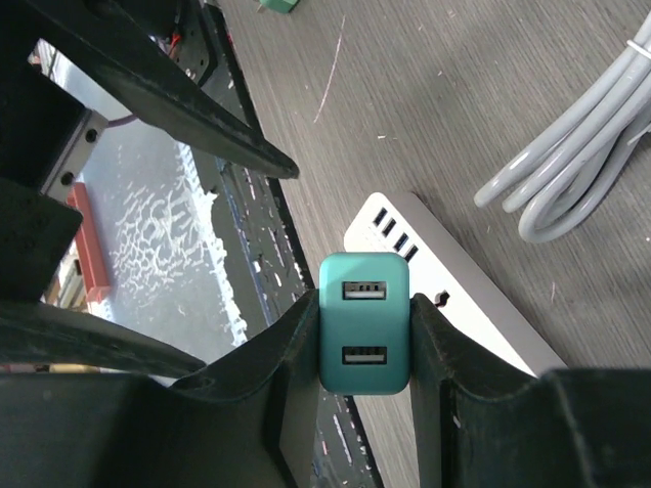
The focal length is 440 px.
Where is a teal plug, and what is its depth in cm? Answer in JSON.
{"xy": [364, 367], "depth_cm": 12.3}
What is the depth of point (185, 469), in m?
0.05
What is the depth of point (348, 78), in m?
0.32
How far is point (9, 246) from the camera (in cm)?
15.1
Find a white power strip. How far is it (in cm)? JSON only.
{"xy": [395, 226], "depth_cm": 25.8}
